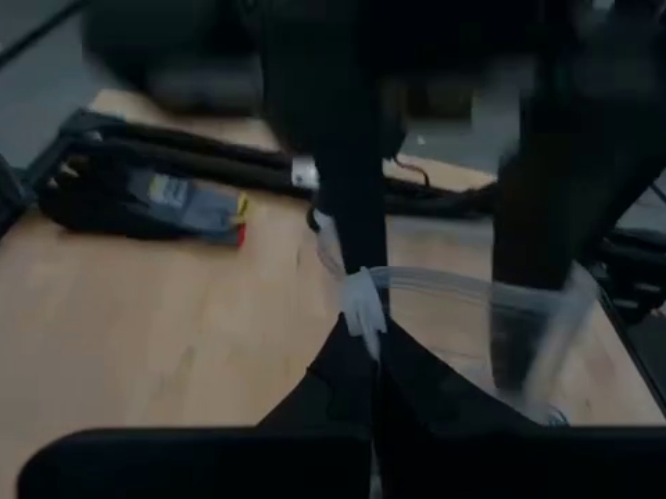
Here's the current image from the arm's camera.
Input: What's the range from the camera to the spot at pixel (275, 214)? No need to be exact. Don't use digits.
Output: Twenty-three inches
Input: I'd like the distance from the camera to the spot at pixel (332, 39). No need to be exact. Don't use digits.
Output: Four inches
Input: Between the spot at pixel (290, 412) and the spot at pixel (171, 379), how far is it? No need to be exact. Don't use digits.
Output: Fourteen inches
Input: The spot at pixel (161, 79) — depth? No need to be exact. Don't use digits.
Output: Four inches
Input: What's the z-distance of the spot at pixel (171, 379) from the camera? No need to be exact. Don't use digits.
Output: Fifteen inches
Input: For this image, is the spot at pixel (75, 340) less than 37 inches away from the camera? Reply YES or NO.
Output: YES
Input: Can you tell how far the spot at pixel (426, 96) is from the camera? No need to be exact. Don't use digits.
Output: Five inches
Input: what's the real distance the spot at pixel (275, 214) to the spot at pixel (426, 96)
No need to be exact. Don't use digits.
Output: Nineteen inches
